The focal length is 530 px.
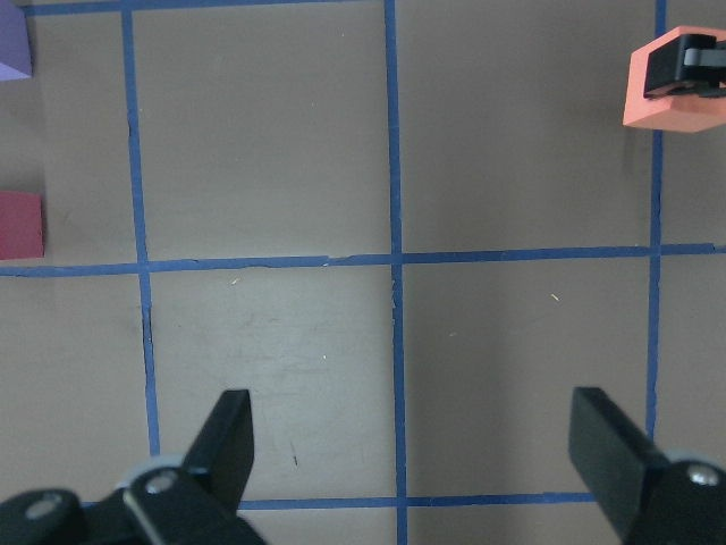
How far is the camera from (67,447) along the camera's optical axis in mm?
521

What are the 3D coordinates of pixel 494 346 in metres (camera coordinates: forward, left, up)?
(0.502, -0.115, -0.072)

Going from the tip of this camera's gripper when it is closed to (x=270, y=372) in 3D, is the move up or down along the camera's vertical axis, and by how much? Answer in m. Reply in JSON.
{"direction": "down", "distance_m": 0.059}

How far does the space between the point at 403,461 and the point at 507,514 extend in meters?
0.115

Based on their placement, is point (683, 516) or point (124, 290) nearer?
point (683, 516)

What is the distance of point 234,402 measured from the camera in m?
0.134

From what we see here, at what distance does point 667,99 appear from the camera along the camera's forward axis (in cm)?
38.6

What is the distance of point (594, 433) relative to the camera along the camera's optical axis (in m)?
0.128

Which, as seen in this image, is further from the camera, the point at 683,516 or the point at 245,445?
the point at 245,445

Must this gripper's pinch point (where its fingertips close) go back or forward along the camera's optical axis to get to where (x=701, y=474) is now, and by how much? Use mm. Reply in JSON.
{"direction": "back", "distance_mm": 61}

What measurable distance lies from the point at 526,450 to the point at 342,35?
42.4 cm

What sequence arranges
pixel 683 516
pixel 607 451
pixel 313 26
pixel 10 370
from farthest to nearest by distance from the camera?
pixel 10 370
pixel 313 26
pixel 607 451
pixel 683 516

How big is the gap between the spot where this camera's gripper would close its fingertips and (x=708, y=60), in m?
0.322

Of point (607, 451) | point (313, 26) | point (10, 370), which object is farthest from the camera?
point (10, 370)

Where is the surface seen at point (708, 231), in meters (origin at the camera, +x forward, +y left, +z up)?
(0.487, -0.310, 0.037)

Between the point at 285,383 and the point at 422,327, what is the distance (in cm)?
14.2

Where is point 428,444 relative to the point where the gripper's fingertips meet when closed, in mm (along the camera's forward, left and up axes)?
(353, -43, -129)

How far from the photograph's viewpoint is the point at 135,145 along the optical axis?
492mm

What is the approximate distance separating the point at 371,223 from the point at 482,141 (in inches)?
4.95

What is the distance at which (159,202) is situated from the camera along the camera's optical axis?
497 millimetres

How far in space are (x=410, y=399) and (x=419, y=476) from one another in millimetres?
77

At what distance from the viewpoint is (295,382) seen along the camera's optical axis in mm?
510

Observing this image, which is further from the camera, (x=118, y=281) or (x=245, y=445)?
(x=118, y=281)

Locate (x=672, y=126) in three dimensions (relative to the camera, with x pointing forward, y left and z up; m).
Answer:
(0.431, -0.244, 0.117)

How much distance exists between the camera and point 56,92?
0.489 meters

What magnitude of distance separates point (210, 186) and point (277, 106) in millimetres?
97

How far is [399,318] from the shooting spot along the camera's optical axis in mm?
501
